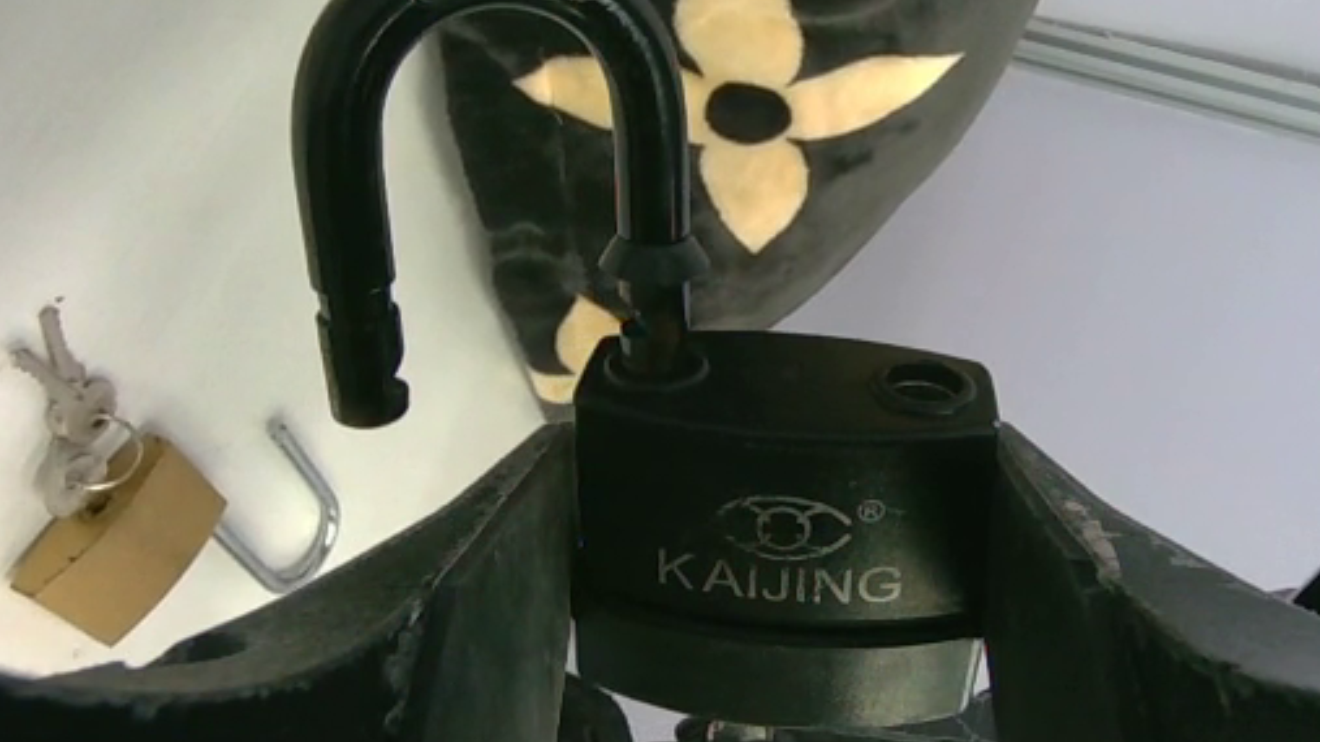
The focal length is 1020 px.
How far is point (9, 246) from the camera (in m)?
0.267
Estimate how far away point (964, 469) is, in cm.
12.5
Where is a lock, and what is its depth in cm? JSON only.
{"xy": [784, 506], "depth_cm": 12.2}
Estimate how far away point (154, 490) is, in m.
0.319
